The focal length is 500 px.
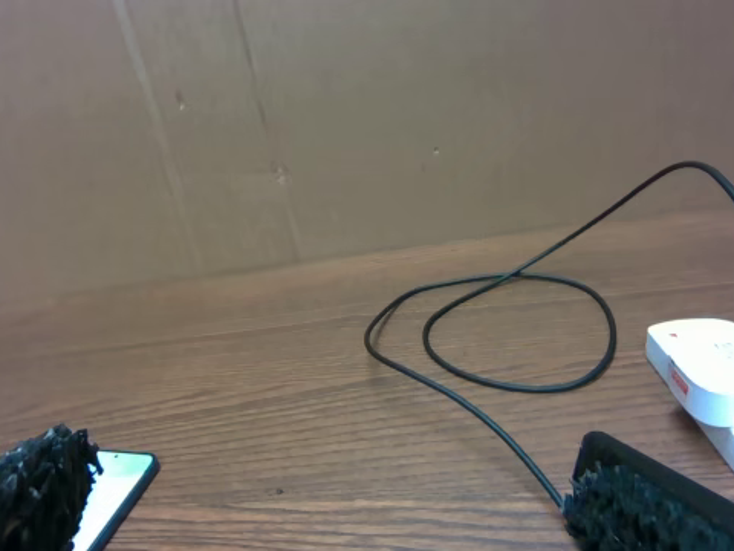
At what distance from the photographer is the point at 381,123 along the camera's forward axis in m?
0.575

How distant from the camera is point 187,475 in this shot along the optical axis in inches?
13.63

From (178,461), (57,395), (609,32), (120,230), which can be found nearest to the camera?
(178,461)

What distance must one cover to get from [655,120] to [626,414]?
364 mm

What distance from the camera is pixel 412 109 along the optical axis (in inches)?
22.28

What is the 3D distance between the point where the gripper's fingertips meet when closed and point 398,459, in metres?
0.252

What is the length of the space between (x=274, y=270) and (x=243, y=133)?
17.5cm

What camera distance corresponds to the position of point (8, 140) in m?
0.622

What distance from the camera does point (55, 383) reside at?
0.490m

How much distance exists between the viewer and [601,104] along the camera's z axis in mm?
547

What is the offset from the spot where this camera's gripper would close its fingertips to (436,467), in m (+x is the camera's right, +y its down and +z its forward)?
(0.050, 0.088, 0.224)

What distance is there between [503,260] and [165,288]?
0.438 meters

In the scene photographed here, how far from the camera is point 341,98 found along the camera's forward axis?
56.7cm

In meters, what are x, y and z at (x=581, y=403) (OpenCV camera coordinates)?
(0.147, 0.088, 0.348)

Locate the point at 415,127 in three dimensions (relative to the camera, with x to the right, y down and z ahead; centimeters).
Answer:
(5.5, -17.0, 57.4)

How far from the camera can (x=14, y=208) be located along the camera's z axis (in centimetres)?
66.5

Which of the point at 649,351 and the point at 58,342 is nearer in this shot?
the point at 649,351

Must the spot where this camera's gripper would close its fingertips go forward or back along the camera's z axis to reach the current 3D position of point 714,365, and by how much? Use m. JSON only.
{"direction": "forward", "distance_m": 0.189}

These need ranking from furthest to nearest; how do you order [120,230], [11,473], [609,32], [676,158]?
[120,230]
[676,158]
[609,32]
[11,473]

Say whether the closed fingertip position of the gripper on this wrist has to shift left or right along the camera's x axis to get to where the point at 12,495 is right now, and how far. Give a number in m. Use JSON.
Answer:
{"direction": "left", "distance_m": 0.046}

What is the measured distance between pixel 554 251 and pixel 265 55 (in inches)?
15.33

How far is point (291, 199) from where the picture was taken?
2.049 feet

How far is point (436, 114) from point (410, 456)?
386 mm

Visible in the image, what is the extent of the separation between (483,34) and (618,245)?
26.4 cm

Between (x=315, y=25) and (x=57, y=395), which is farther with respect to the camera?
(x=315, y=25)

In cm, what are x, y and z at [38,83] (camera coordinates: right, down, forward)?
(-40.8, -23.9, 58.7)

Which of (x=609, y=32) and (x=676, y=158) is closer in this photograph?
(x=609, y=32)
